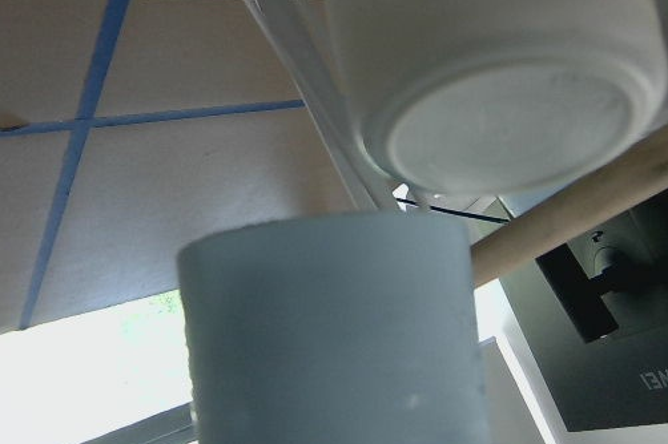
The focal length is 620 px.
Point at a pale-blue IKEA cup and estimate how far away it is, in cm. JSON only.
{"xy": [329, 343], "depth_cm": 9.8}
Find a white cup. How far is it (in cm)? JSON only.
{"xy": [489, 51], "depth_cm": 9.7}
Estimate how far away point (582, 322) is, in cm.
63.3
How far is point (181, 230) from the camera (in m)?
0.58
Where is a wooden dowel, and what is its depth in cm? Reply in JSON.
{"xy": [608, 185], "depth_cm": 16.0}
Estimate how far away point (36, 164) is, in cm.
37.5
